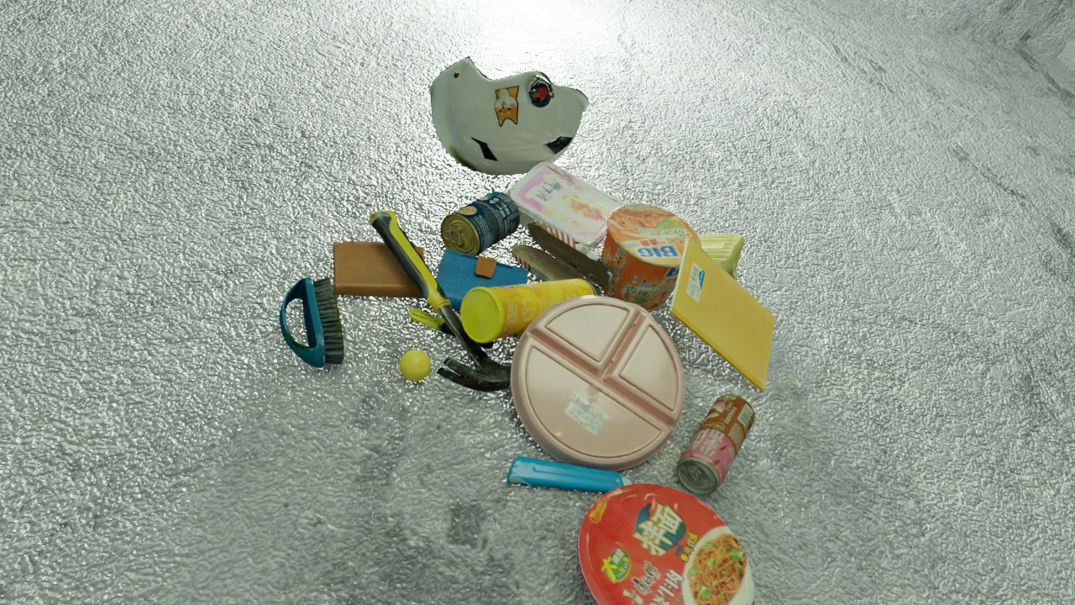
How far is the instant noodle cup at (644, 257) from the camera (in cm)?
120.2
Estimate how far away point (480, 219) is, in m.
1.160
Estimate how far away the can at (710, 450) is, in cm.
99.5
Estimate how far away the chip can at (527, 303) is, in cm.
104.7
